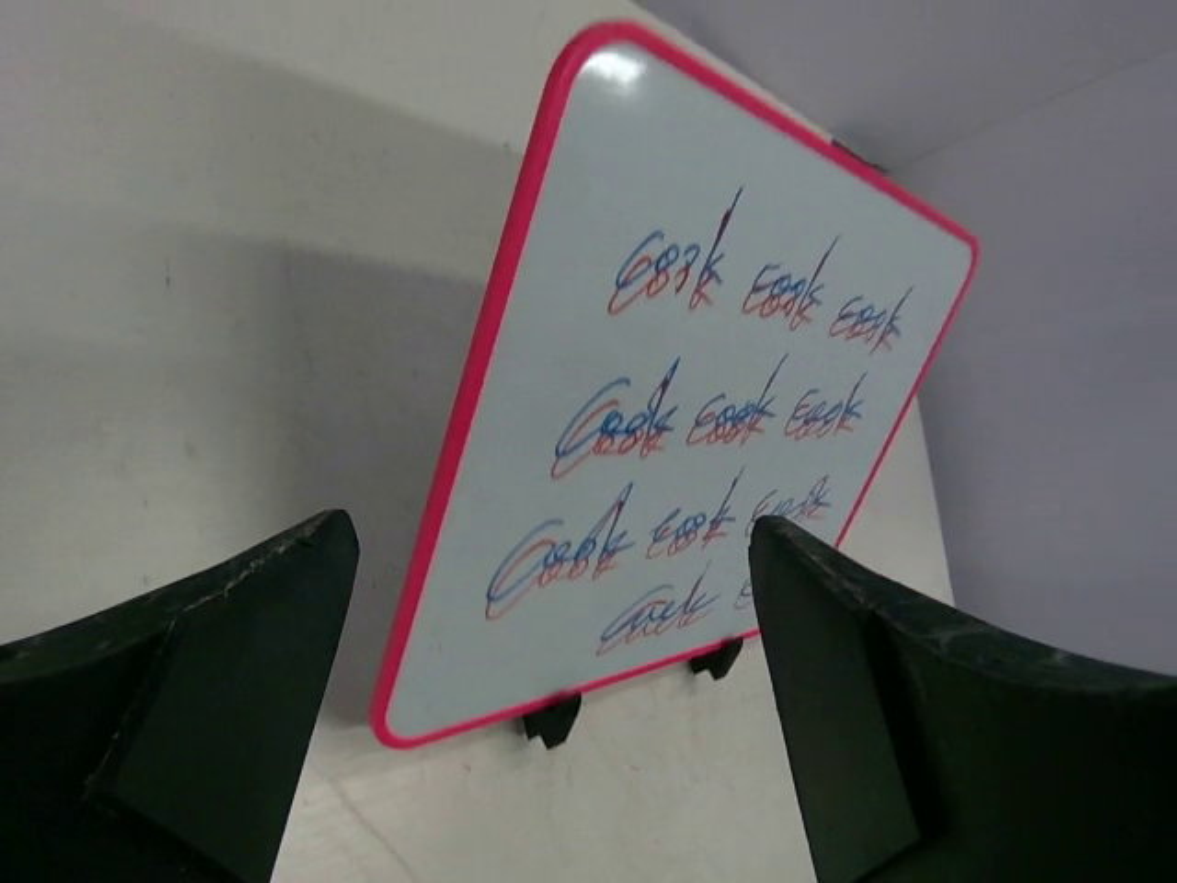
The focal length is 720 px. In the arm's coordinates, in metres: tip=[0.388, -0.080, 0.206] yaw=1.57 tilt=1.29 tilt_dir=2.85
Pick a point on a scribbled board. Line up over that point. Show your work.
Scribbled board: pixel (718, 311)
Spot straight below the gripper: (220, 588)
Error right in the picture ≈ 0.130 m
Error up in the picture ≈ 0.112 m
Picture right, in the arm's axes = (cos(yaw), sin(yaw)) = (cos(1.57), sin(1.57)) = (0.001, 1.000)
Picture up, in the arm's axes = (-sin(yaw), cos(yaw)) = (-1.000, 0.001)
Move = error right · picture right + error up · picture up = 0.130 · (0.001, 1.000) + 0.112 · (-1.000, 0.001) = (-0.112, 0.130) m
Target = tip + move = (0.388, -0.080) + (-0.112, 0.130) = (0.276, 0.050) m
Distance to move = √((-0.112)² + 0.130²) = 0.172 m
Lined up before moving (within 0.02 m)? 0.172 ≥ 0.02, so no
